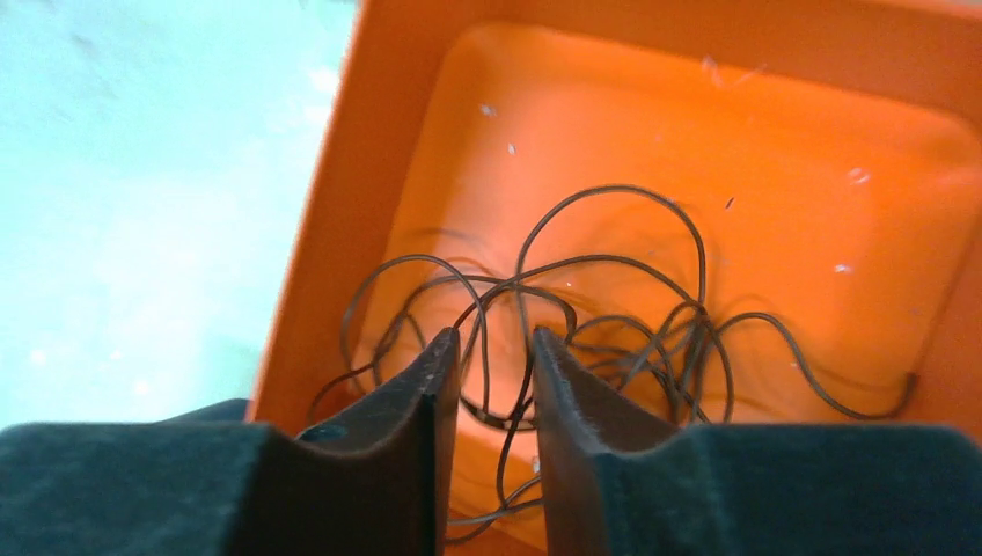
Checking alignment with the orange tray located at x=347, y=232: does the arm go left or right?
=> I'm going with left.
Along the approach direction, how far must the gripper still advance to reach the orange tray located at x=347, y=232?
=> Looks like 1.6 inches.
